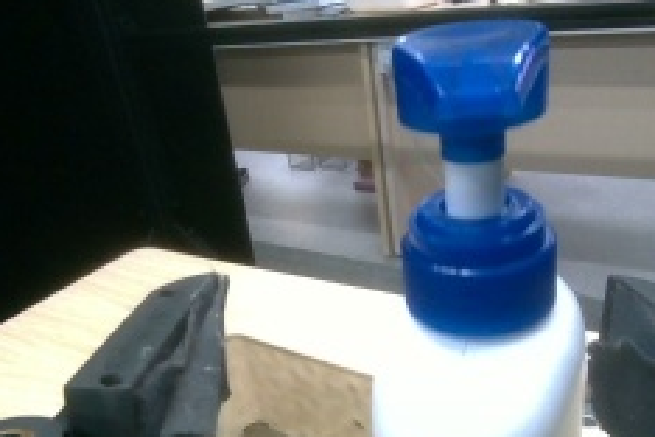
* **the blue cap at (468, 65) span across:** 2.7 cm
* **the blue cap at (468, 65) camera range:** 10.3 cm
